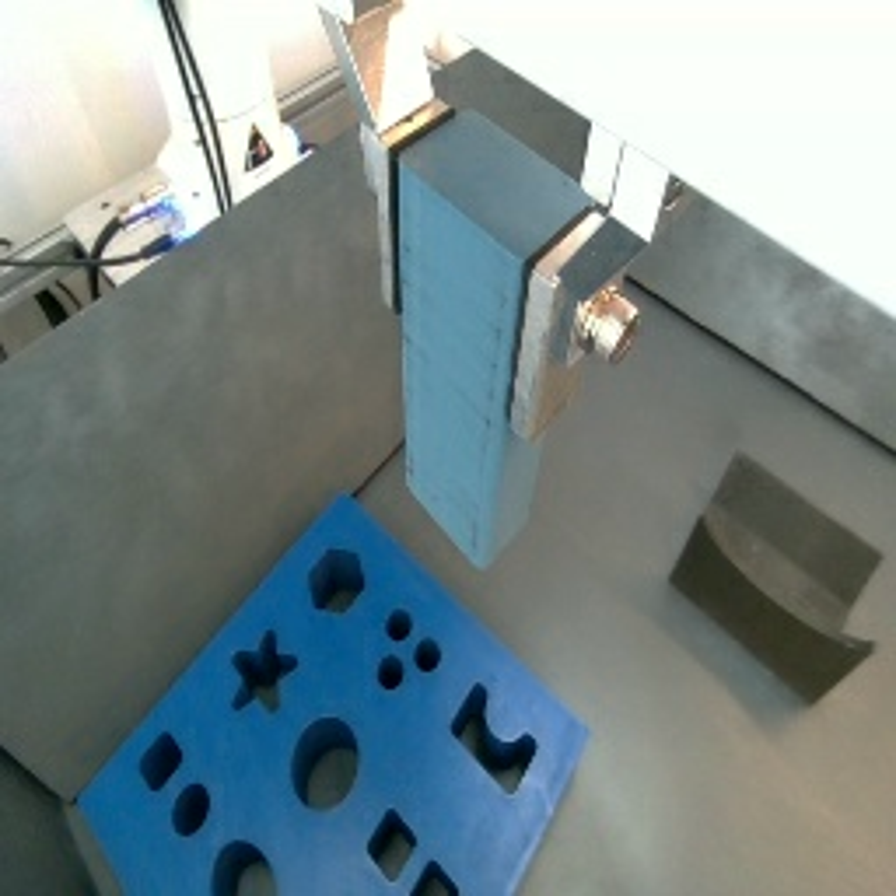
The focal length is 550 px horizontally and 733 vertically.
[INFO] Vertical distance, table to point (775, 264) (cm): 8.3
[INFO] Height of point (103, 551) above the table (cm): 7.7
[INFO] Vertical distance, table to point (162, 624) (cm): 3.1
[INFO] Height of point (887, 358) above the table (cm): 6.4
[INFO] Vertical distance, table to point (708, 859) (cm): 0.0
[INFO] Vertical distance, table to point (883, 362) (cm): 6.0
